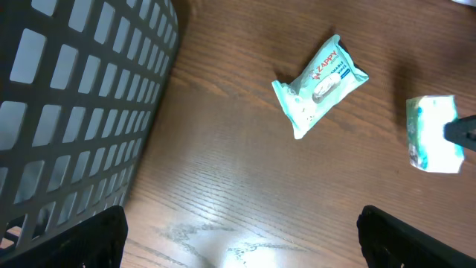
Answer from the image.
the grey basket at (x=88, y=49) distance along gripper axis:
9.5cm
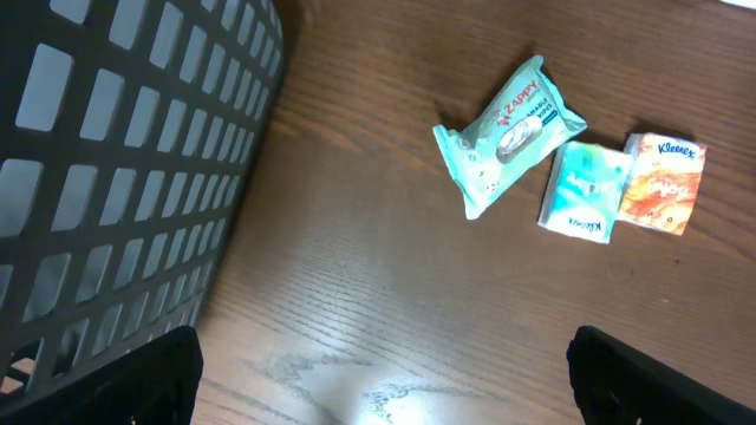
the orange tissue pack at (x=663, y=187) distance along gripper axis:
20.6cm
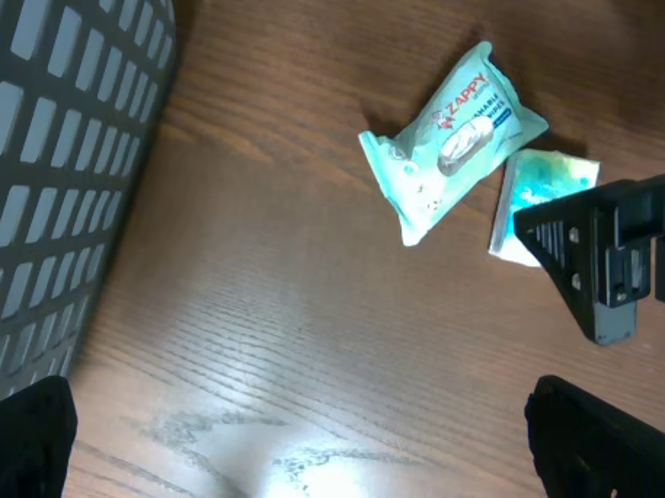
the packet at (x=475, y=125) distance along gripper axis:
22.8cm
